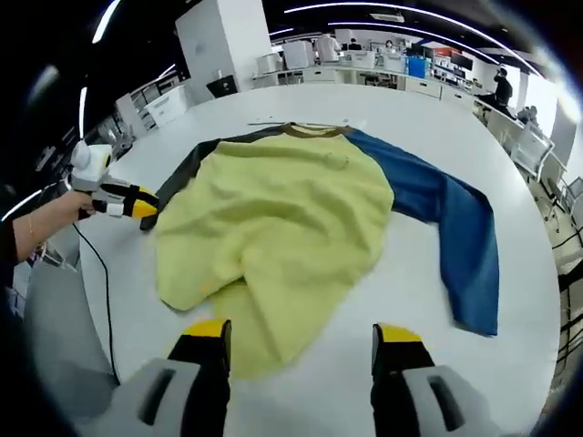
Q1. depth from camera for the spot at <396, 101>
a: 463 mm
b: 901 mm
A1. a

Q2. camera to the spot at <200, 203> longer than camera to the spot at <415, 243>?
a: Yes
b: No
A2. a

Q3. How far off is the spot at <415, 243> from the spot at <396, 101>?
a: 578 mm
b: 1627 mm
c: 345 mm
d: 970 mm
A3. a

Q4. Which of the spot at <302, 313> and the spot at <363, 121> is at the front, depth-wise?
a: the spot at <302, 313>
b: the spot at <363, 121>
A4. a

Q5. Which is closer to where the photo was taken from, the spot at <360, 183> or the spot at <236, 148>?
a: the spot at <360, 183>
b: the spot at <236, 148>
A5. a

